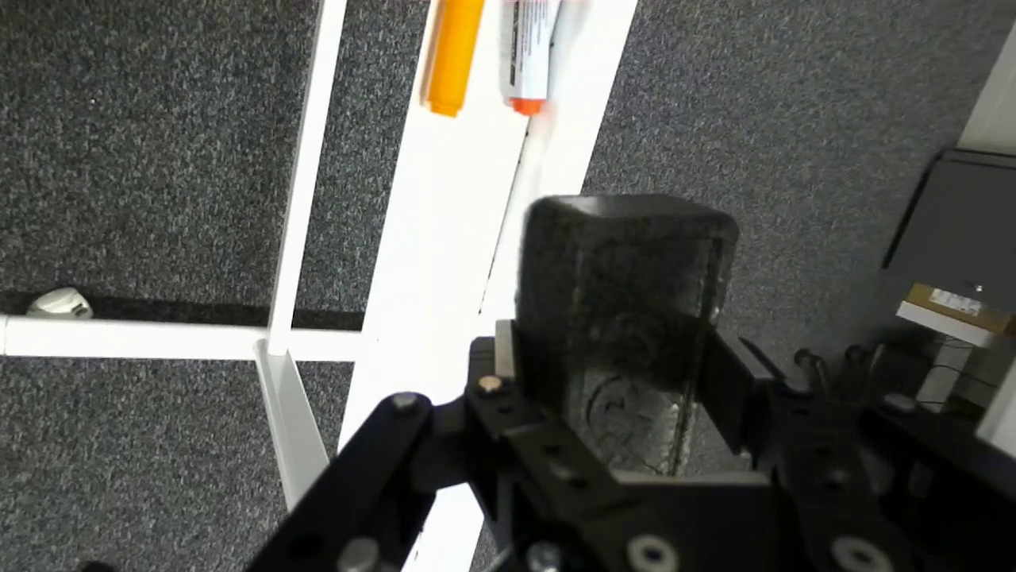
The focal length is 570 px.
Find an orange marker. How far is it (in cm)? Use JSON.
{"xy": [456, 59], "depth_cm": 24.5}
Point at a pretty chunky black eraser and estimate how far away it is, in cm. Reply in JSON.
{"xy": [627, 294], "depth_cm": 14.5}
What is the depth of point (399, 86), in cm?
92.8
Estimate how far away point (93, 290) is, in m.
0.846
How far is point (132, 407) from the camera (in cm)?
94.4
